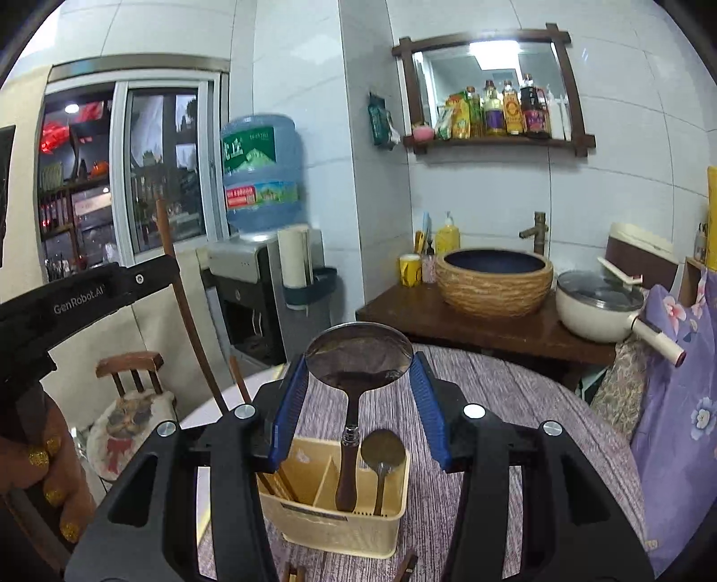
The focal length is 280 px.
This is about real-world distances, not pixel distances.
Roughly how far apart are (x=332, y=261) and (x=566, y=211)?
0.89 metres

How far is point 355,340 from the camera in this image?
117 mm

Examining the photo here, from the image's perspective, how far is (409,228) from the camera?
112.8cm

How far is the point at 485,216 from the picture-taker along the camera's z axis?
967 mm

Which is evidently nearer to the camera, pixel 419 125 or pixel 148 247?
pixel 148 247

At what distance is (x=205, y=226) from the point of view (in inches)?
36.17

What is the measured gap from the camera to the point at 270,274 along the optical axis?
77.1 centimetres

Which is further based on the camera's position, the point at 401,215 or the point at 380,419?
the point at 401,215

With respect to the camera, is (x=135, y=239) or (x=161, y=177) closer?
(x=135, y=239)

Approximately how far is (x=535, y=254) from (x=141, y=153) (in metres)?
1.43

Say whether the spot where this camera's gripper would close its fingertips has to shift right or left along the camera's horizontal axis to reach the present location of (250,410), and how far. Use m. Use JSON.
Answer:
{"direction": "left", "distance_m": 0.036}

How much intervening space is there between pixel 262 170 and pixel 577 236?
3.633 ft

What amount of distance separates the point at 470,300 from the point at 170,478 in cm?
73.0

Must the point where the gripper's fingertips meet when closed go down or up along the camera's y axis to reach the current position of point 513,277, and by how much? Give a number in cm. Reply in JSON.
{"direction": "up", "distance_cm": 6.6}

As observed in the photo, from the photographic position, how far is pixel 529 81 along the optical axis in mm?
605

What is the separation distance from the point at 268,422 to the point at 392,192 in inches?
39.78

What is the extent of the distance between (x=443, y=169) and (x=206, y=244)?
967 millimetres

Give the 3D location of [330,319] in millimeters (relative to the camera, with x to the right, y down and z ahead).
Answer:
(-108, 114, 1038)

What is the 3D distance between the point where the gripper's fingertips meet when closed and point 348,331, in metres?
0.02

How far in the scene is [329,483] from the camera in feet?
0.67

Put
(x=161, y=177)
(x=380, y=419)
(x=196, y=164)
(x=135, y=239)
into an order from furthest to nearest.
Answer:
(x=196, y=164), (x=161, y=177), (x=135, y=239), (x=380, y=419)

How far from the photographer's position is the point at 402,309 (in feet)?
2.76

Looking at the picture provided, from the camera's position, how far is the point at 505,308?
64.6cm

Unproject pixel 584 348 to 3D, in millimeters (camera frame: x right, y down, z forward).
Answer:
(555, 145, 501)

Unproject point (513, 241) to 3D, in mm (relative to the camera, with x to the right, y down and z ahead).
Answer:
(590, -185, 931)

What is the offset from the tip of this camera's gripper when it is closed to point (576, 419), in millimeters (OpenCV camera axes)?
(371, 186, 193)

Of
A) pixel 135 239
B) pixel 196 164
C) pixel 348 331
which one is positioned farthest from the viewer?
pixel 196 164
